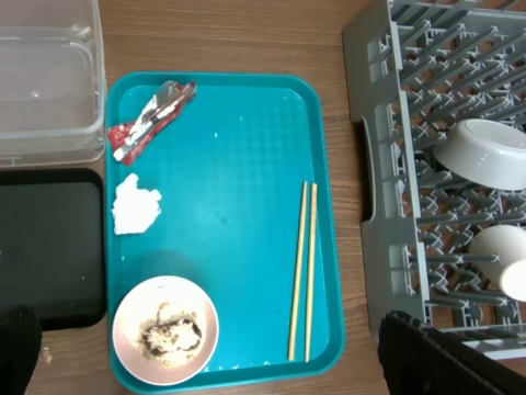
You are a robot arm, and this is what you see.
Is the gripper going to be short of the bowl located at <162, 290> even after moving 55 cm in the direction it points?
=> no
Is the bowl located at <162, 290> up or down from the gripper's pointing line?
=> down
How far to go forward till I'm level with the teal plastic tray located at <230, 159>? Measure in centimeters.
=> 40.1
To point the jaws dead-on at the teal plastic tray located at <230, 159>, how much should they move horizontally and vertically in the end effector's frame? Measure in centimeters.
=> right 2.7, down 9.8
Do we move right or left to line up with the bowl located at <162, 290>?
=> left
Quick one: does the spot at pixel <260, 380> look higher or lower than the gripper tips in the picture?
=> lower
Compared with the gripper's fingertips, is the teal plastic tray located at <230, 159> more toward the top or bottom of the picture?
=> top
